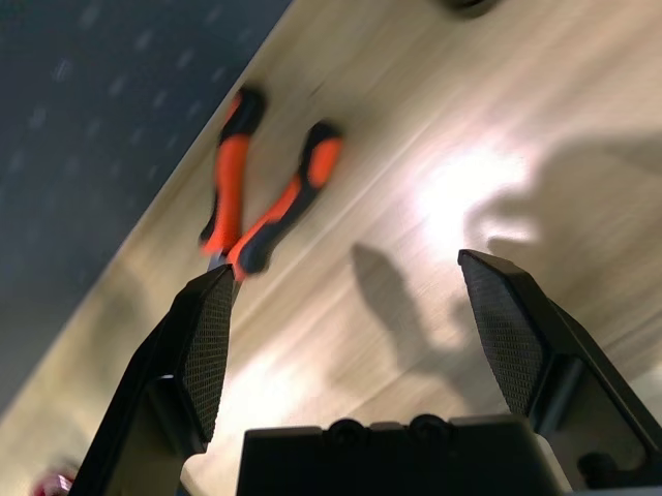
is the point at (65, 61) behind the point at (25, 302) depth-wise
No.
distance the point at (65, 61) and the point at (25, 302)
Reply in plain English.
Going straight from the point at (65, 61) to the point at (25, 302) covers 17.2 cm.
Distance of the point at (435, 191) from the lens? Reply in plain English.
The depth of the point at (435, 191) is 20.9 cm.
depth from camera for the point at (186, 194)
Reply in plain English.
The point at (186, 194) has a depth from the camera of 26.8 cm.
Based on this photo, what's the distance between the point at (38, 33) and the point at (90, 88)? Reply in plain English.
Straight-line distance, the point at (38, 33) to the point at (90, 88): 3.2 cm.
Depth estimate for the point at (338, 313), please. Reply in plain English.
Relative to the camera, the point at (338, 313) sits at a depth of 23.9 cm.
